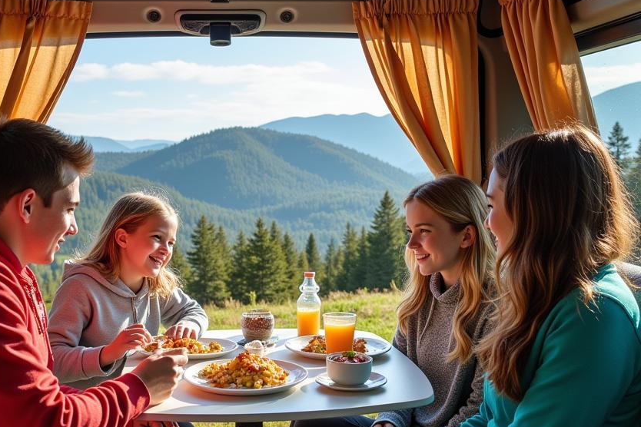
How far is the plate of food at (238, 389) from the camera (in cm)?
169.5
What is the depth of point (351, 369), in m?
1.676
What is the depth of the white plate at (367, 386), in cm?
170.1
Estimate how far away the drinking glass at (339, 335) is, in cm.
196.2
